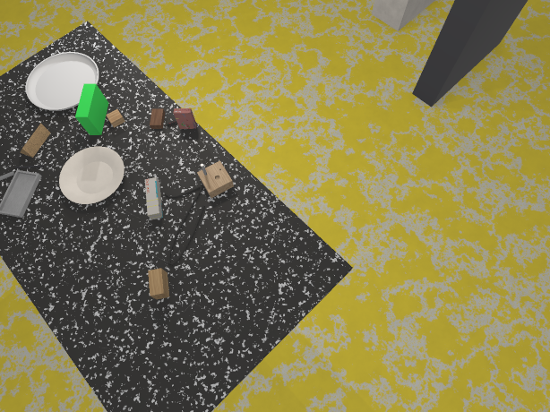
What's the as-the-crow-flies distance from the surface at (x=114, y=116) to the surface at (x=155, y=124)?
12 centimetres
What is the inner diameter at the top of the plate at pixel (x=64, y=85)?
21 centimetres
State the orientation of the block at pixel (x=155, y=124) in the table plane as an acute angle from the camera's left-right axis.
90 degrees
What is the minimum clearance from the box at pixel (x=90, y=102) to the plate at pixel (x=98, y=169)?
5 centimetres
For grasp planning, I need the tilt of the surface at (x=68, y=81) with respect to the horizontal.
0 degrees
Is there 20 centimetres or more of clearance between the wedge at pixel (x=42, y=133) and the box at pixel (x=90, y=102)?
No
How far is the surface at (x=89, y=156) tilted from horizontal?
26 degrees
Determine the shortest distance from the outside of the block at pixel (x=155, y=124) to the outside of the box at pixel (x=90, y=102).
14 centimetres
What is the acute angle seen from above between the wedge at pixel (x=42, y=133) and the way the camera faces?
25 degrees
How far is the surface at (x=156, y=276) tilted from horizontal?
0 degrees
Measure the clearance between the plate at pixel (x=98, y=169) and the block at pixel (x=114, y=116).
8 centimetres
